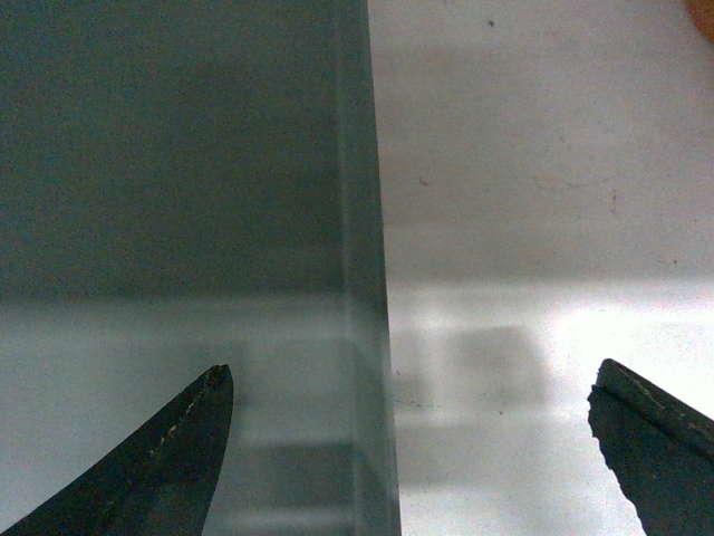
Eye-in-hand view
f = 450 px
The point at (532, 500) sits 10.6 centimeters from the camera.
The point at (609, 292) lies at a distance from the point at (463, 357) of about 4.5 centimeters.
The vector from the point at (632, 121) to the point at (368, 451) has a length of 12.0 centimeters.
The camera sees the point at (609, 292) at a depth of 12.0 centimeters.
In this image, the depth of the point at (461, 228) is roughly 12.2 centimeters.
